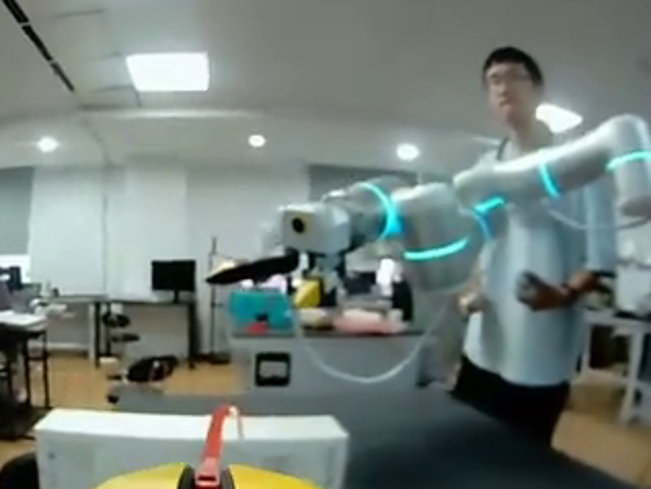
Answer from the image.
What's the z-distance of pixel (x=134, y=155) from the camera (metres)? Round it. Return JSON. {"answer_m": 4.72}
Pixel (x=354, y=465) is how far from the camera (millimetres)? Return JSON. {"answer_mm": 531}
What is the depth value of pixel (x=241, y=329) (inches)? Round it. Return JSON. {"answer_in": 76}
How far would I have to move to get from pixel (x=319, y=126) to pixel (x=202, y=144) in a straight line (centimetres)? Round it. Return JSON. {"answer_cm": 132}
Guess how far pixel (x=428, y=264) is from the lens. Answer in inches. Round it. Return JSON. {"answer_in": 26}
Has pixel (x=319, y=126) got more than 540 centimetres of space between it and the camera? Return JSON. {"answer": false}
